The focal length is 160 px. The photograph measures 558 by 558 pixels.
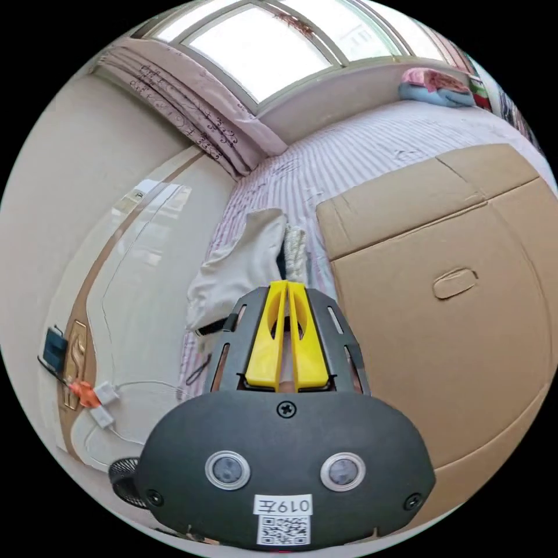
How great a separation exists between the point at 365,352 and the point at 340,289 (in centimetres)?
18.3

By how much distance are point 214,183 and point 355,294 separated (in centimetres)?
137.6

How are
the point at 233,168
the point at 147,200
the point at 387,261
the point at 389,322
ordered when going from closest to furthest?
the point at 389,322 → the point at 387,261 → the point at 147,200 → the point at 233,168

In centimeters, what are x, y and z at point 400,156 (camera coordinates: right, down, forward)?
(56.8, -60.4, 51.8)

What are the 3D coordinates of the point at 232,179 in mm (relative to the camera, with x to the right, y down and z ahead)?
(-488, -1019, 1399)

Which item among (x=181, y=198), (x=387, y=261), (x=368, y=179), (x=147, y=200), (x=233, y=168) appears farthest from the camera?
(x=233, y=168)

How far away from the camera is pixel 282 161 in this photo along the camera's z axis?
1208 millimetres

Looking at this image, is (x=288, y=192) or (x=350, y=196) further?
(x=288, y=192)

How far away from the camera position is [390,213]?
0.436m

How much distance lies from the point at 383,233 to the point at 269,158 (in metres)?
1.610

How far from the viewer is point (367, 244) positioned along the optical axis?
1.464 feet

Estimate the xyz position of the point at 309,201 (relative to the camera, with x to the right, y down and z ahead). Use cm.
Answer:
(13.1, -38.4, 72.0)

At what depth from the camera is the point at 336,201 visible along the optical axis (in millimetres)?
604

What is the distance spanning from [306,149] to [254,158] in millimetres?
630

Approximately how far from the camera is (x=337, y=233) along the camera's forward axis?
535 mm

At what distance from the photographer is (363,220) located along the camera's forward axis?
1.609 ft

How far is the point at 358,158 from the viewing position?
0.680 meters

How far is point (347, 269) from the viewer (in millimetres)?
455

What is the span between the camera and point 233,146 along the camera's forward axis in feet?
4.082

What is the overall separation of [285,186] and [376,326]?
94.9 centimetres

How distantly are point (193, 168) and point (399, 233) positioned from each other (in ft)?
4.807

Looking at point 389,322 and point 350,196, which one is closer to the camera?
point 389,322

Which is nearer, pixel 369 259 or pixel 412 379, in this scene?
pixel 412 379
